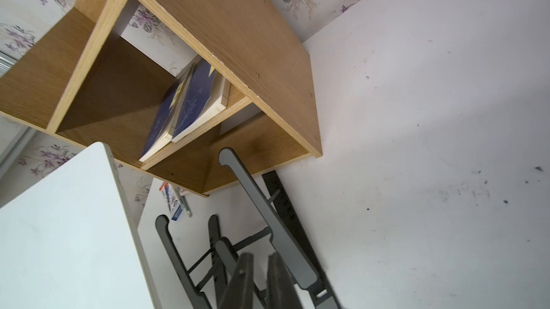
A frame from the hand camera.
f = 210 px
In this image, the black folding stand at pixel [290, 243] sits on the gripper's right.
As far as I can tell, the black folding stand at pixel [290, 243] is 10.7 in from the camera.
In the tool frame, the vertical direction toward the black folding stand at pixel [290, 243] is down.
